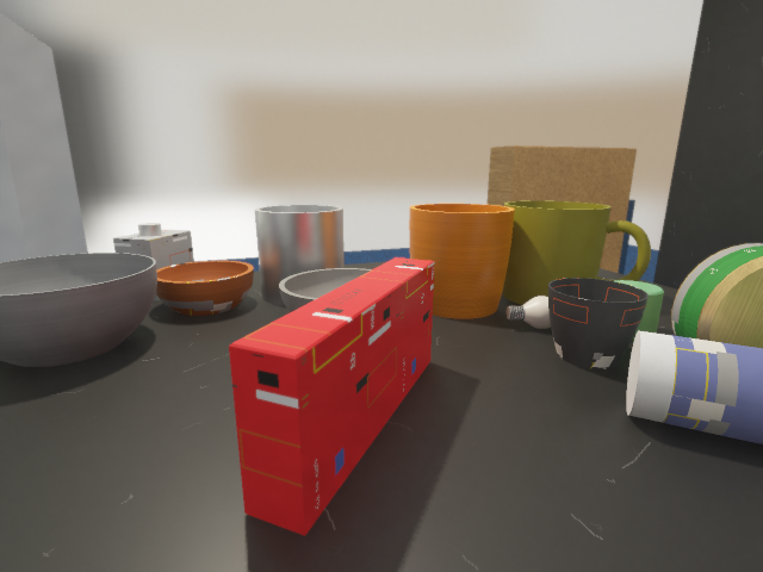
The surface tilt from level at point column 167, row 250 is 90 degrees.
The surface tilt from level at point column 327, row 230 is 89 degrees.
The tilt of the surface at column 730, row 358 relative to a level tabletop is 25 degrees.
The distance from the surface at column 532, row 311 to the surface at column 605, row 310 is 0.083 metres.
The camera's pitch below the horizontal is 16 degrees.
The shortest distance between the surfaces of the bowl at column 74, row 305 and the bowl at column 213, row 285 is 0.010 metres.
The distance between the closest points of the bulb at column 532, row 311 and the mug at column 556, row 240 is 0.040 metres.
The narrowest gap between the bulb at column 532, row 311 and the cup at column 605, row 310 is 0.019 metres.
